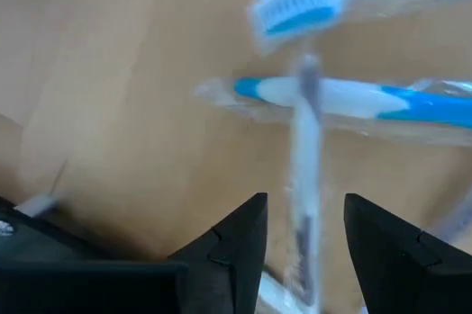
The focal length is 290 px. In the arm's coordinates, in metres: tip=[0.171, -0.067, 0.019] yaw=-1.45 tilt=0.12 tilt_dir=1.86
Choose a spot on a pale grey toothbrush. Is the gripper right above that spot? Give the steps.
Pale grey toothbrush: pixel (301, 214)
Going straight down, the gripper lands at: (306, 179)
Gap right in the image ≈ -0.002 m
Gap up in the image ≈ -0.016 m
Image right, in the arm's axes = (cos(yaw), sin(yaw)) = (cos(-1.45), sin(-1.45)) = (0.121, -0.993)
Image up, in the arm's axes = (-sin(yaw), cos(yaw)) = (0.993, 0.121)
Move = gap right · image right + gap up · image up = -0.002 · (0.121, -0.993) + (-0.016) · (0.993, 0.121) = (-0.016, 0.000) m
Target = tip + move = (0.171, -0.067) + (-0.016, 0.000) = (0.155, -0.067) m
Length of the move = √((-0.016)² + 0.000²) = 0.016 m
Lined up (within 0.02 m)? 0.016 < 0.02, so yes
